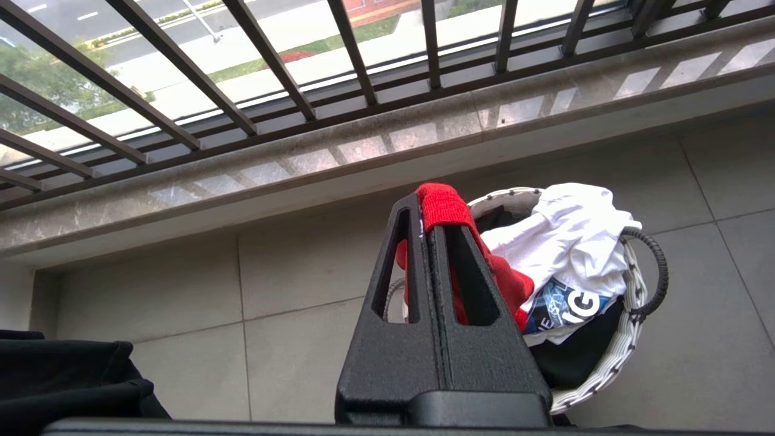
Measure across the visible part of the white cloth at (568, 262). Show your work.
True span ≈ 20.8 cm
Endpoints: (532, 210), (603, 311)
Span in the image = sqrt((603 - 532)^2 + (311 - 210)^2) = 123 px
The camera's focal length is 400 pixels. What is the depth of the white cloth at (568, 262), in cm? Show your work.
Distance = focal length * true span / span in the image = 400 * 20.8 / 123 = 67.6 cm
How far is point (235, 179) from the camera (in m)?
0.94
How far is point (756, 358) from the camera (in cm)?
92.4
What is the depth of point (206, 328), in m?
1.11
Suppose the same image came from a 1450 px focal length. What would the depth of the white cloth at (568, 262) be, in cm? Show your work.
Distance = focal length * true span / span in the image = 1450 * 20.8 / 123 = 245.2 cm
